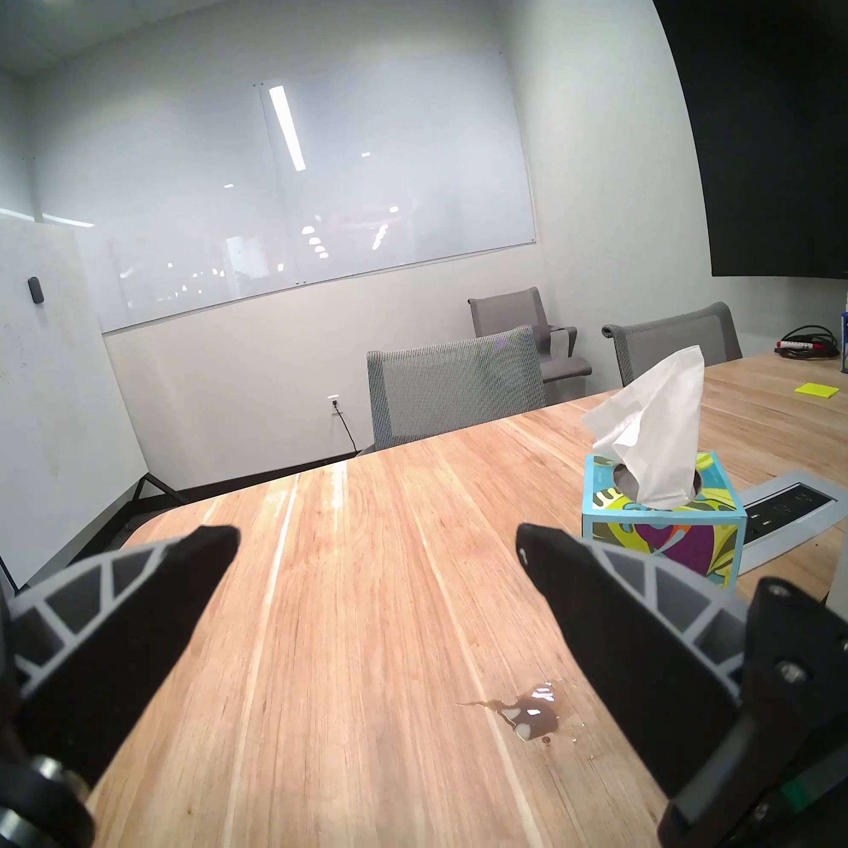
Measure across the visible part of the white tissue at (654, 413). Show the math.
Real span ~ 7.8 cm
Edges: (632, 381), (694, 470)
Span in the image = sqrt((694 - 632)**2 + (470 - 381)**2) = 108 px
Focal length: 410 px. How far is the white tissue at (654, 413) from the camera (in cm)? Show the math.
Distance = focal length * real span / span in the image = 410 * 7.8 / 108 = 29.6 cm
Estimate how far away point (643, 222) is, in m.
1.55
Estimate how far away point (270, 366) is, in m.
2.48
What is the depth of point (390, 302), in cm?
245.6
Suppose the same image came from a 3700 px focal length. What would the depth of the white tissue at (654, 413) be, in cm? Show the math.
Distance = focal length * real span / span in the image = 3700 * 7.8 / 108 = 267.2 cm
